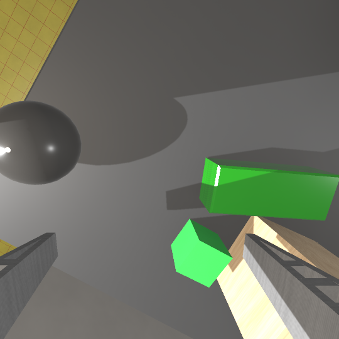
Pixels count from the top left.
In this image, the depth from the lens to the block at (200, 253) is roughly 11 centimetres.
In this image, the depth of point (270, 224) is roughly 13 centimetres.
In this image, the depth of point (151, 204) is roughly 13 centimetres.
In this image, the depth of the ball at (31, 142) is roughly 7 centimetres.
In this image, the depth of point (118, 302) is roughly 45 centimetres.
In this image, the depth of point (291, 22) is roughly 11 centimetres.
